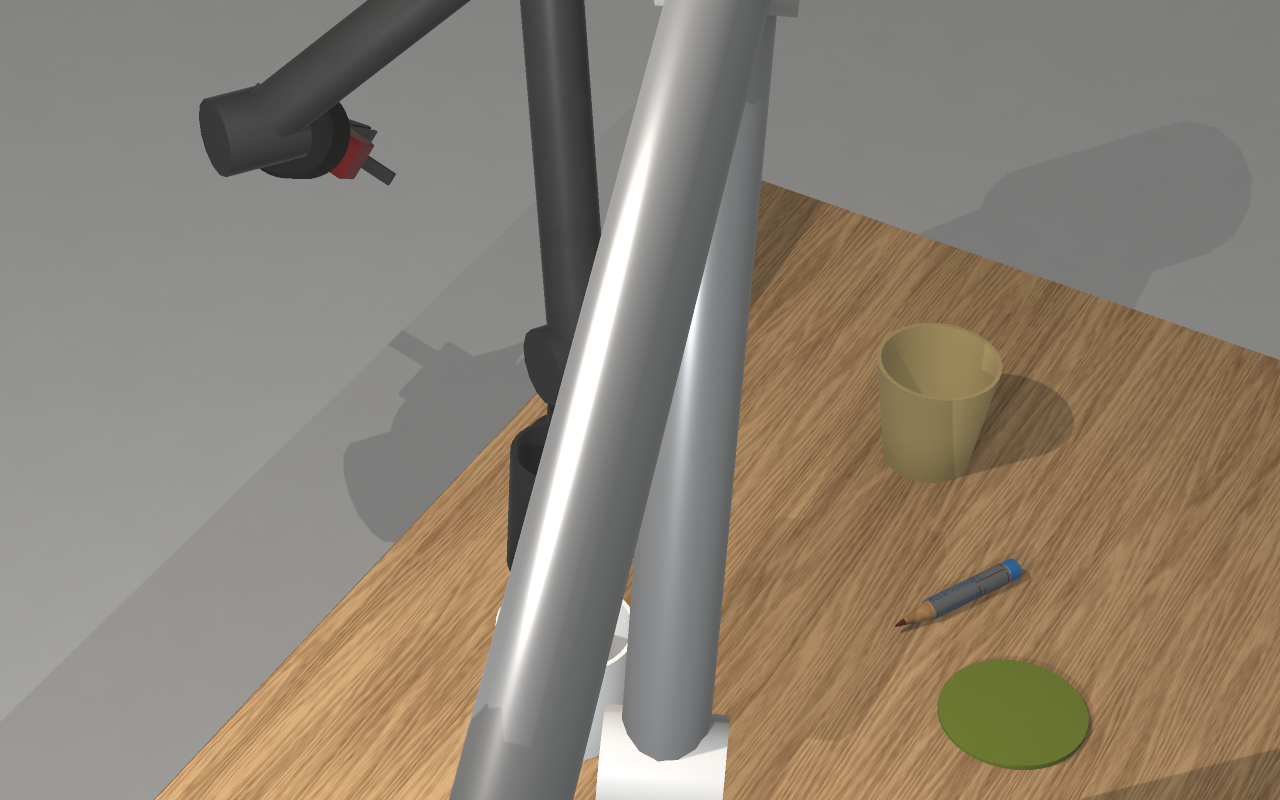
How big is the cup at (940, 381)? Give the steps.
Physical size ≈ 11.4 cm
Edges: (940, 323), (940, 481)
Size in pixels = 481 − 323 = 158 px
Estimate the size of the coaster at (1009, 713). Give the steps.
Physical size ≈ 9.8 cm
Edges: (939, 696), (1085, 732)
Size in pixels = √((1085 − 939)² + (732 − 696)²) = 150 px
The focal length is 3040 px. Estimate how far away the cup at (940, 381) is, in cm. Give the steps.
Distance = focal length × physical size / size in pixels = 3040 × 11.4 / 158 = 219.3 cm
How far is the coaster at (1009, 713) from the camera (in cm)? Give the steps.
Distance = focal length × physical size / size in pixels = 3040 × 9.8 / 150 = 198.6 cm
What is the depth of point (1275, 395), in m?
2.285
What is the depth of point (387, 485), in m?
3.126
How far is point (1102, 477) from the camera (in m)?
2.199
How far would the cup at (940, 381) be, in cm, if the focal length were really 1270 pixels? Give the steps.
Distance = focal length × physical size / size in pixels = 1270 × 11.4 / 158 = 91.6 cm
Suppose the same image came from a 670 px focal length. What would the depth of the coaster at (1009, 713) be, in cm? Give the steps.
Distance = focal length × physical size / size in pixels = 670 × 9.8 / 150 = 43.8 cm
